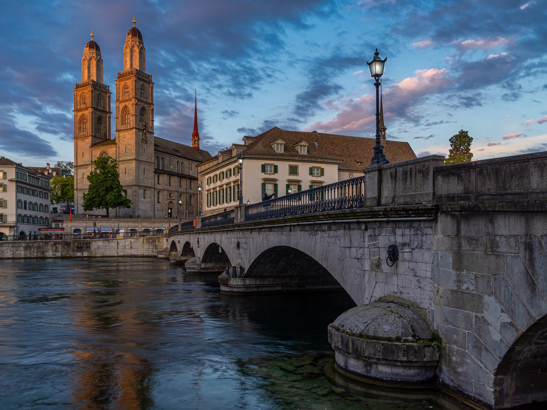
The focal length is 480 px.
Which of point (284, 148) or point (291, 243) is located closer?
point (291, 243)

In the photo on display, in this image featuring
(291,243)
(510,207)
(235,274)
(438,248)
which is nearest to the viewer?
(510,207)

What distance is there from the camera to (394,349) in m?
9.51

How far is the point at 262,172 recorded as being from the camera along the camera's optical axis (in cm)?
5133

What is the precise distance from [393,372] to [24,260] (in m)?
64.5

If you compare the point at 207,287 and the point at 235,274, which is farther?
the point at 207,287

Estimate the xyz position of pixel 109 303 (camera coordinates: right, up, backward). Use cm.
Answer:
(-837, -504, -2415)

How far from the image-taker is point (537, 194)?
7.65 meters

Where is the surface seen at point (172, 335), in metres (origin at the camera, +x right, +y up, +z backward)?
(-3.52, -4.57, -16.60)

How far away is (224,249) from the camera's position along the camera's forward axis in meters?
28.7

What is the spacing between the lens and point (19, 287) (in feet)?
102

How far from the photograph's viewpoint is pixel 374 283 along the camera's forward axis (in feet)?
37.7

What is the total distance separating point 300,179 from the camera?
52750mm

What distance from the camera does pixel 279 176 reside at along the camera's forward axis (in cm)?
5218

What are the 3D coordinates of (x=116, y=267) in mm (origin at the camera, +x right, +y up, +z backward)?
(-16355, -6513, -49150)

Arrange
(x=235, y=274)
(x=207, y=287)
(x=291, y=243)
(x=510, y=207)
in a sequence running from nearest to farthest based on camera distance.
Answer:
(x=510, y=207)
(x=291, y=243)
(x=235, y=274)
(x=207, y=287)

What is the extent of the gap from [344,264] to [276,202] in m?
7.61

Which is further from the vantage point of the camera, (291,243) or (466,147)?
(466,147)

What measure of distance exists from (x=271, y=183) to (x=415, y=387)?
42821mm

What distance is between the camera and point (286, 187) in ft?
173

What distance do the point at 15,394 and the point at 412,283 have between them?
9.07 meters

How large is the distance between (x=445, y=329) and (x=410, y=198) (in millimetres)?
2816

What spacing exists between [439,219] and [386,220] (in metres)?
1.55
